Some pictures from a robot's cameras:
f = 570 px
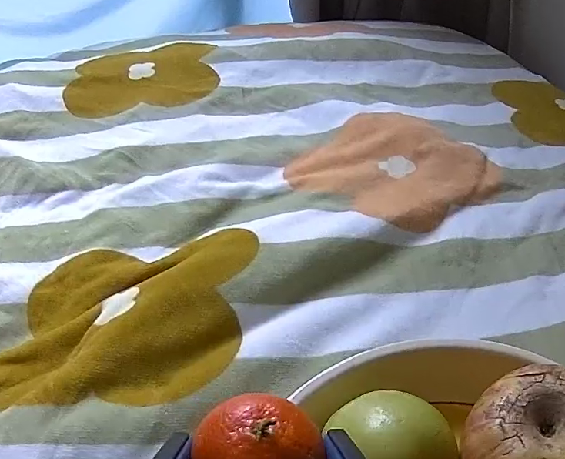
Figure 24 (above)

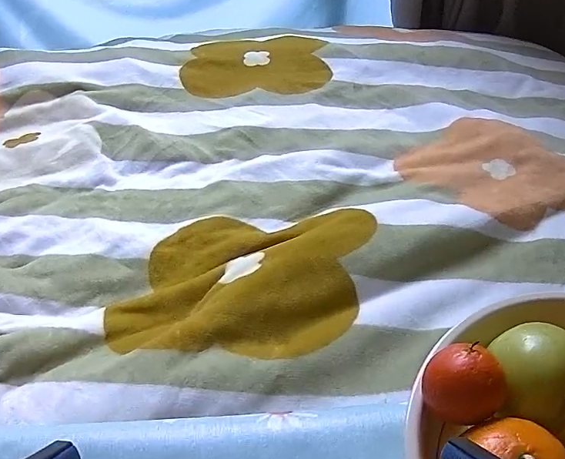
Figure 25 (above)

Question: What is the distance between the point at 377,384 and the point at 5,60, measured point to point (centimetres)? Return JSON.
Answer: {"result_cm": 96.9}

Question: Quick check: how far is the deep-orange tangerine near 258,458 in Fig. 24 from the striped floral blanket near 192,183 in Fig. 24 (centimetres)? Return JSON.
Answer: {"result_cm": 63.2}

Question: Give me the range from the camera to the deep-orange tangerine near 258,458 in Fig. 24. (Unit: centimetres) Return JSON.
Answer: {"result_cm": 12.2}

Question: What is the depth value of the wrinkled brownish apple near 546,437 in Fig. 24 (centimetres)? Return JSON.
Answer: {"result_cm": 18.9}

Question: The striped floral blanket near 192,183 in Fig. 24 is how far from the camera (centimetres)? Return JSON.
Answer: {"result_cm": 73.4}

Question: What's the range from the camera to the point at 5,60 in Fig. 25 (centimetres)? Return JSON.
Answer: {"result_cm": 103.6}

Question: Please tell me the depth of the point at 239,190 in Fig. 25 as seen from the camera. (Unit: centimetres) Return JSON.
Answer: {"result_cm": 74.2}

